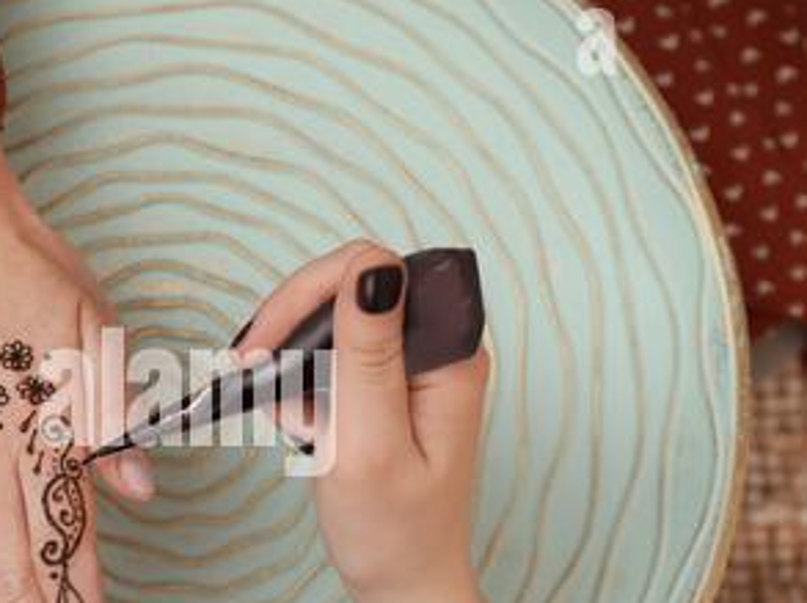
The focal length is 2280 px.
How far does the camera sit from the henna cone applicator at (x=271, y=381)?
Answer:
68.3 centimetres.
